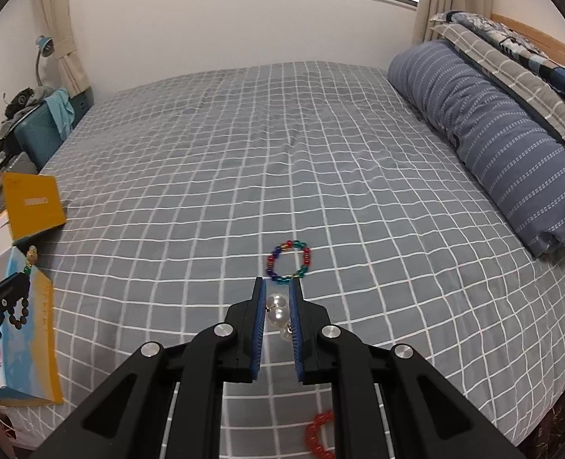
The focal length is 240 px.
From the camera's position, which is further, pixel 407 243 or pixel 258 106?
pixel 258 106

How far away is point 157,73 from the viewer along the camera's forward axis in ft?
2.721

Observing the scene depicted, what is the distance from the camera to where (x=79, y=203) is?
16.64 inches

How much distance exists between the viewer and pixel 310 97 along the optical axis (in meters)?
0.712

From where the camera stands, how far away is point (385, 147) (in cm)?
52.0

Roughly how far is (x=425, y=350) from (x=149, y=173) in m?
0.613

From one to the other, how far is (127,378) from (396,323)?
28.3cm

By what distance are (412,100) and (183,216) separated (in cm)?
83.6

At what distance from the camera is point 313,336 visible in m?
0.074

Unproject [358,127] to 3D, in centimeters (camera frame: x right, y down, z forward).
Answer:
(21.2, -28.2, 58.6)

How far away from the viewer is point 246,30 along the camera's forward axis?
73.5cm

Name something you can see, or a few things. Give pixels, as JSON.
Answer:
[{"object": "blue striped bolster", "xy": [496, 143]}, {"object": "multicoloured bead bracelet", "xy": [288, 263]}]

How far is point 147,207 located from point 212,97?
0.551 metres

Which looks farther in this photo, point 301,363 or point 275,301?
point 275,301

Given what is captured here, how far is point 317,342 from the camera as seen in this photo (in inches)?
2.81

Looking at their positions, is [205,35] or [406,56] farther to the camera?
[205,35]

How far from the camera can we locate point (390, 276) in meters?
0.290

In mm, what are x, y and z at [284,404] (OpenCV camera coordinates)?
(3, 184, 198)
